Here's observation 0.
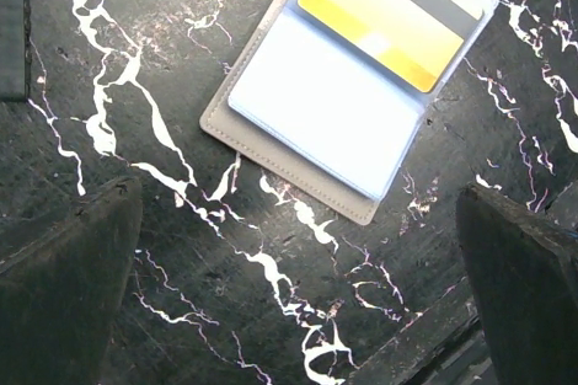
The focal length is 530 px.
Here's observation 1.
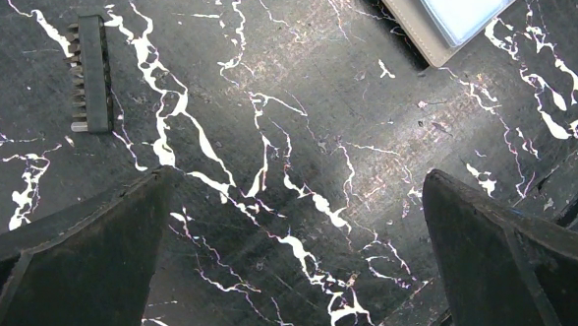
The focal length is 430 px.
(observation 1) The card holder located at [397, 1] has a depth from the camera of 28 centimetres.
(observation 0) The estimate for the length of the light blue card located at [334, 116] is 9 centimetres.
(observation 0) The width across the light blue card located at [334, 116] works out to 6 centimetres.
